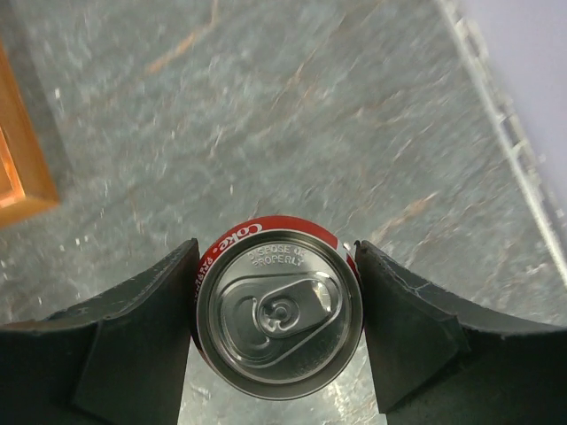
Q1. Judging by the image, how wide do you think the red cola can is?
A1. 5.5 cm

